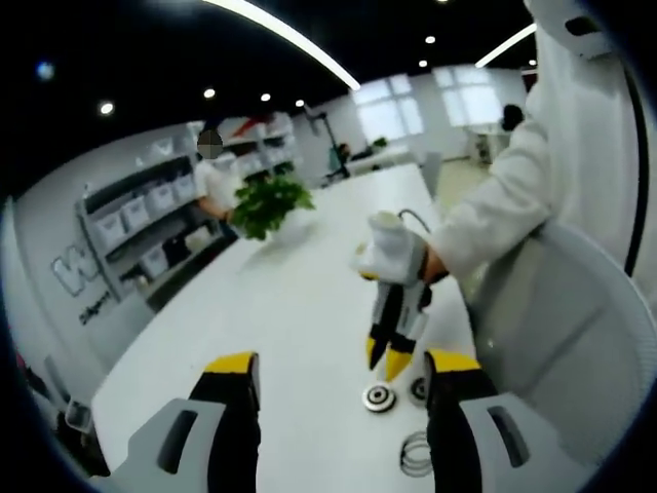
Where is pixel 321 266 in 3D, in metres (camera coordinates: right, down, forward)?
(-0.043, 0.043, 0.641)

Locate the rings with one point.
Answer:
(414, 452)

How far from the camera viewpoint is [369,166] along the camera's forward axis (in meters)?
3.18

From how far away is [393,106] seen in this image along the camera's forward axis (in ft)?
13.41

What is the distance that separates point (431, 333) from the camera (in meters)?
0.31

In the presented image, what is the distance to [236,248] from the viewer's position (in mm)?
1188

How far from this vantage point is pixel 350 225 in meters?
0.85

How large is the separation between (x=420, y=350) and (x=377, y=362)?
0.07 metres

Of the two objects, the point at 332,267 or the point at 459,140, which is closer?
the point at 332,267

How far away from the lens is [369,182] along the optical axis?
1.51 meters

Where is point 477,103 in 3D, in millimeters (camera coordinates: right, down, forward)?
(3244, -3409, 3340)

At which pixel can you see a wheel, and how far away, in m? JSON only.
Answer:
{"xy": [379, 397], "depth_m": 0.231}

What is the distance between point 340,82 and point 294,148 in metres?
2.11

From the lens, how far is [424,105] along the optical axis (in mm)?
3842

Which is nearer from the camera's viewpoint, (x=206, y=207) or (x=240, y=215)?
(x=240, y=215)

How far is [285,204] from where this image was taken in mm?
810

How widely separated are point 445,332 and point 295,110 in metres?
5.69

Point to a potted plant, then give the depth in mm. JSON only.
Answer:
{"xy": [269, 206], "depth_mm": 794}

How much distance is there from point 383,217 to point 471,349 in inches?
9.25
